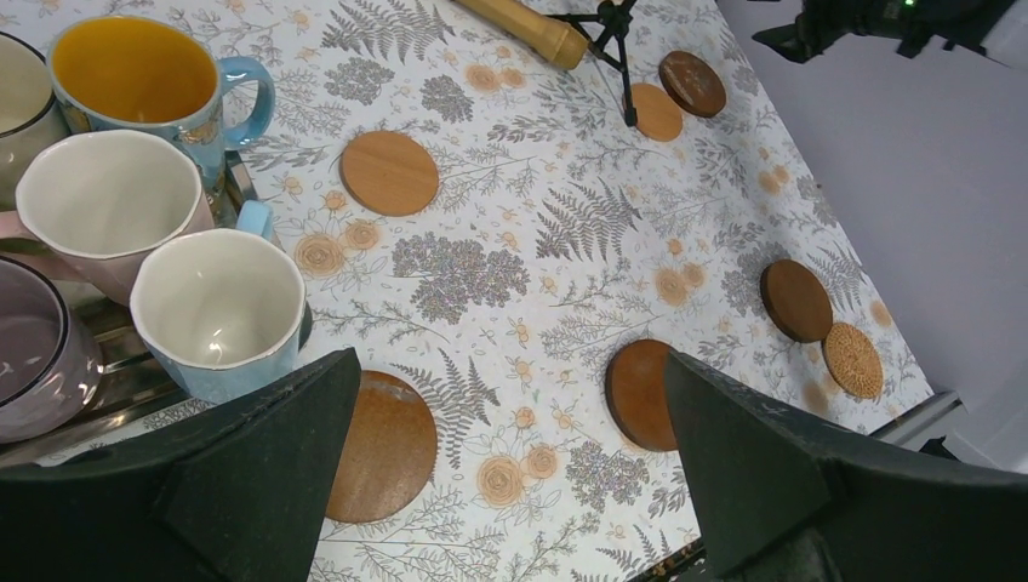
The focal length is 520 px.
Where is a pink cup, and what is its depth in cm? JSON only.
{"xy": [103, 206], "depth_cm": 31.6}
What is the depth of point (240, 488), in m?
0.086
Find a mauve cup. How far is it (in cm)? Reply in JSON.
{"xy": [30, 352], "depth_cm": 33.0}
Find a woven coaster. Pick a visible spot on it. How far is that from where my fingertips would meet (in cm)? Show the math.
Where the fingertips would meet: at (508, 362), depth ≈ 14.9 cm
Woven coaster: at (854, 359), depth ≈ 65.6 cm
Forward = object depth − fingertip depth = 65.6 − 14.9 = 50.7 cm
Right of the fingertips ≈ 43.1 cm
Down from the fingertips ≈ 6.1 cm
Total distance = √(forward² + right² + down²) = √(50.7² + 43.1² + 6.1²) = 66.8 cm
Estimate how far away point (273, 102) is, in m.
0.399
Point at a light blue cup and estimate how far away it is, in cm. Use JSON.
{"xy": [218, 309], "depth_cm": 31.3}
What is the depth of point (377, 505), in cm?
37.3
